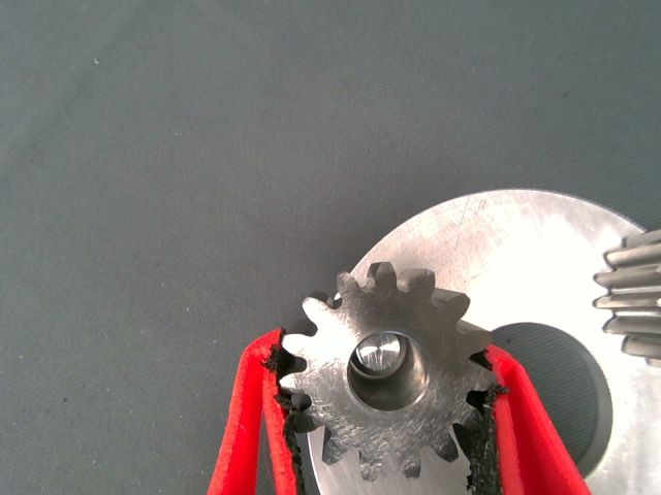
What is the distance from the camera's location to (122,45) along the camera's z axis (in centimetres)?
13.5

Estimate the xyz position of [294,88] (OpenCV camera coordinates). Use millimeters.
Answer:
(-15, -56, 136)

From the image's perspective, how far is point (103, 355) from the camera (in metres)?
0.122

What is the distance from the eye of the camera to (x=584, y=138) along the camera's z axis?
0.450ft

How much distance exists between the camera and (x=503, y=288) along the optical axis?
4.89 inches

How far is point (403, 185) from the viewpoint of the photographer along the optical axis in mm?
133

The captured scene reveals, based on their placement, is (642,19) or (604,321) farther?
(642,19)

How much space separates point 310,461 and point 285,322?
0.040 m

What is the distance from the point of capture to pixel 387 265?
0.256 feet

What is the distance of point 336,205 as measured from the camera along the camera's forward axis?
0.132 m

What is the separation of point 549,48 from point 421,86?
4.9cm

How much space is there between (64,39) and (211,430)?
0.452 ft

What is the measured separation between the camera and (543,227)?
0.400ft

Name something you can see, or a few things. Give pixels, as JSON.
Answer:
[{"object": "pin", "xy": [376, 356]}]

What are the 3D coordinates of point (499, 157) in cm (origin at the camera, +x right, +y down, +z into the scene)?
(5.5, -3.2, 13.6)

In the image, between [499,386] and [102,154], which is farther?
[102,154]

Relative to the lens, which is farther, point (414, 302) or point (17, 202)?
point (17, 202)

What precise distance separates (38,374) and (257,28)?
0.434ft
